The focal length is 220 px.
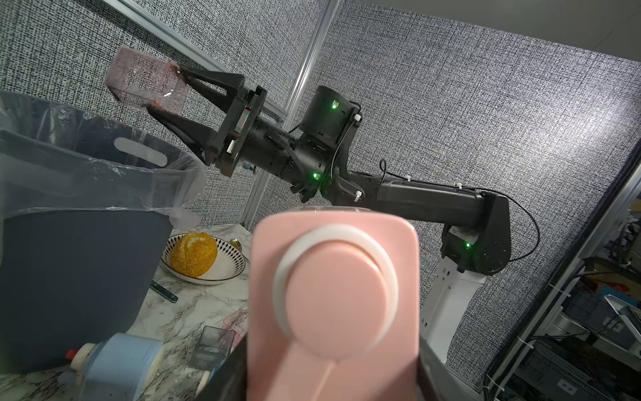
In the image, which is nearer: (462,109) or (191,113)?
(191,113)

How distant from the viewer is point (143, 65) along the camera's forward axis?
22.0 cm

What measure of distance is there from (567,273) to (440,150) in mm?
430

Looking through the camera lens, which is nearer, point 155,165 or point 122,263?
point 122,263

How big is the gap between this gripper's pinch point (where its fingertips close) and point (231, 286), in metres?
0.552

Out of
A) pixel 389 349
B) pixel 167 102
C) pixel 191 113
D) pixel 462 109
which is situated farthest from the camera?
pixel 462 109

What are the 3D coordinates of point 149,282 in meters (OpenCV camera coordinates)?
(-0.278, 0.113, 0.347)

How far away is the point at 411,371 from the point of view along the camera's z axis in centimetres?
7.0

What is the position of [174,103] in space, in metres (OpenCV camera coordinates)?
(-0.161, -0.099, 0.234)

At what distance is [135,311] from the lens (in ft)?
1.141

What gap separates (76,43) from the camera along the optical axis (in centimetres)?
40.0

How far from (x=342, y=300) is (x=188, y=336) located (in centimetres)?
47.4

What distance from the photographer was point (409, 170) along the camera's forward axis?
2.425 feet

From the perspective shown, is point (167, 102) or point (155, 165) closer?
point (167, 102)

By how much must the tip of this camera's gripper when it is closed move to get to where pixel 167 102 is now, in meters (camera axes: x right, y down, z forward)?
(-0.164, -0.148, 0.133)

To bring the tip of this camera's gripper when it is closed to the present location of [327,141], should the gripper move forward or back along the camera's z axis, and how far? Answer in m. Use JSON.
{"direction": "forward", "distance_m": 0.186}

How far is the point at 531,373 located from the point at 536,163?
1.465 metres

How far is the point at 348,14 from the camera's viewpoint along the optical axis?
81.6cm

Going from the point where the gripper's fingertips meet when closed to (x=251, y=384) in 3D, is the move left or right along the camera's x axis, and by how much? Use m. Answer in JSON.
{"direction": "left", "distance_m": 0.024}

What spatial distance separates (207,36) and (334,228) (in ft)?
2.334

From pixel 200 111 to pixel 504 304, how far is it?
39.73 inches

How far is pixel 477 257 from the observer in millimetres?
345

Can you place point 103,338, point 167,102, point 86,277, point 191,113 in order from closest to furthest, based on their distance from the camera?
1. point 167,102
2. point 86,277
3. point 103,338
4. point 191,113

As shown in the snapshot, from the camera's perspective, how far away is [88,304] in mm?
284

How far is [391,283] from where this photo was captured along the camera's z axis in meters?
0.067

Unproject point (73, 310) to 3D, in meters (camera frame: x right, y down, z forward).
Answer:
(-0.315, 0.122, 0.276)

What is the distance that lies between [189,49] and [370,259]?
66.7 cm
